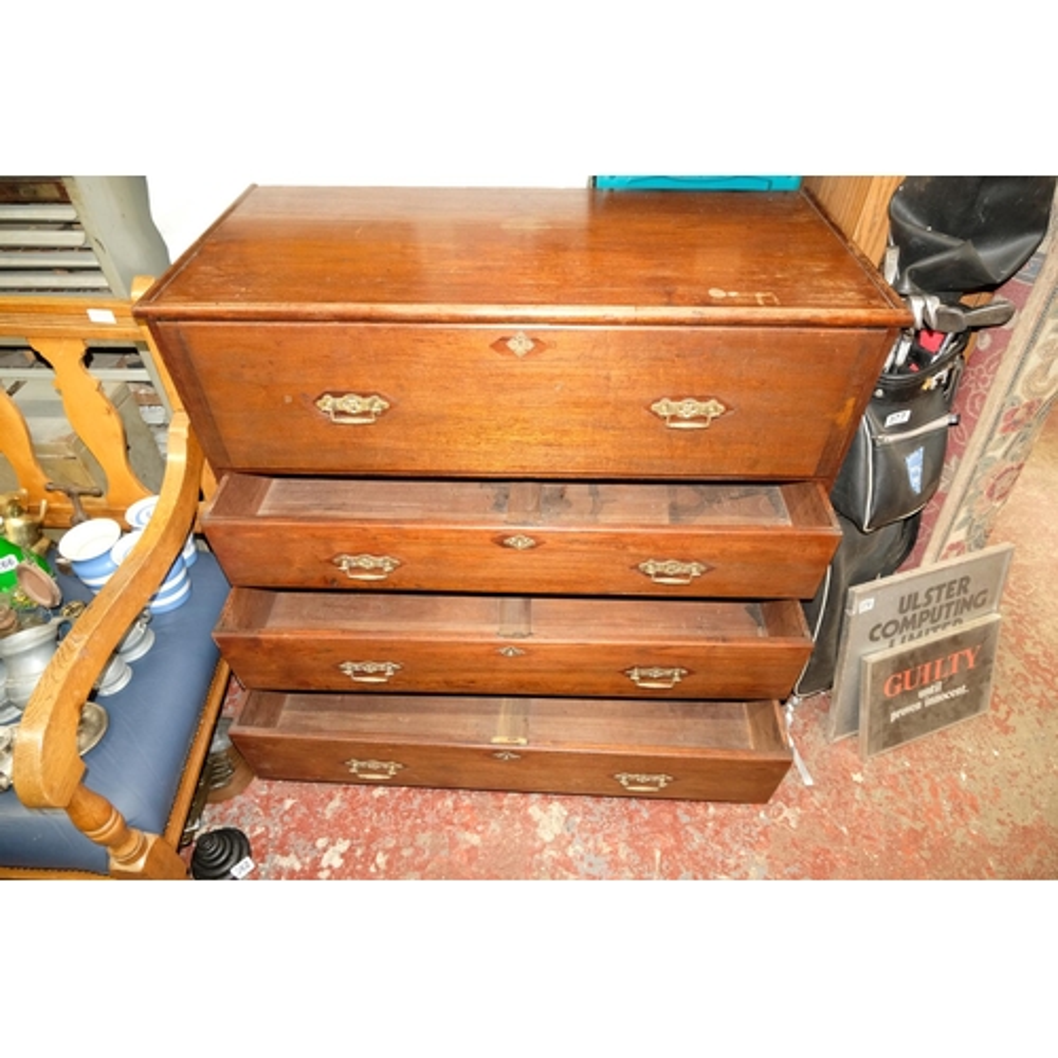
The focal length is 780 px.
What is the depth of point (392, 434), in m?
1.110
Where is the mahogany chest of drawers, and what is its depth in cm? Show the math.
Pixel: (523, 475)
Opposite edges: (212, 462), (828, 487)
Size in pixels = √((828 - 212)² + (487 - 462)²) = 617 px
Physical size ≈ 92.7 cm
Distance from the camera = focal length × physical size / size in pixels = 780 × 92.7 / 617 = 117.2 cm
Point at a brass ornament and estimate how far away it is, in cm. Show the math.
Pixel: (688, 413)
Opposite edges: (652, 411), (728, 409)
Size in pixels = √((728 - 652)² + (411 - 409)²) = 76 px
Physical size ≈ 10.3 cm
Distance from the camera = focal length × physical size / size in pixels = 780 × 10.3 / 76 = 105.7 cm
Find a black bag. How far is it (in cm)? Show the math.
Pixel: (902, 441)
Opposite edges: (860, 530), (951, 335)
Size in pixels = √((951 - 860)² + (530 - 335)²) = 215 px
Physical size ≈ 36.4 cm
Distance from the camera = focal length × physical size / size in pixels = 780 × 36.4 / 215 = 132.1 cm
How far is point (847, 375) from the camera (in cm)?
104.1
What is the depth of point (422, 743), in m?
1.413
